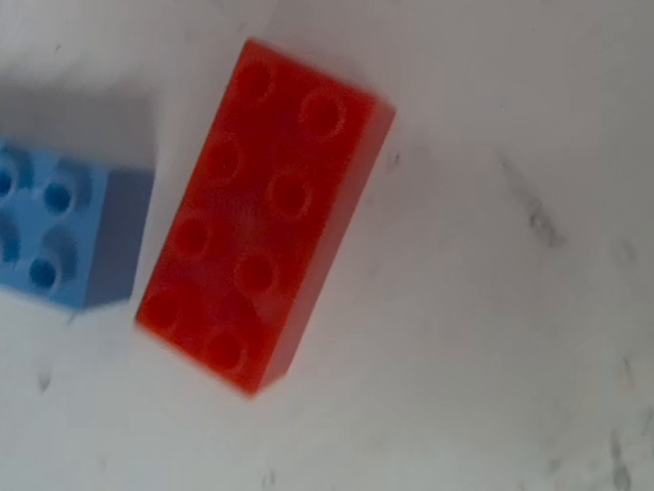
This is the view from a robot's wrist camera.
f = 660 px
The distance from the camera to pixel column 421, row 339 is 0.150 m.
In this image, the depth of pixel column 220, row 407 is roughly 0.166 m.
When pixel column 191, row 122 and pixel column 563, row 74 are compared by distance to the camera, the closer is pixel column 563, row 74.
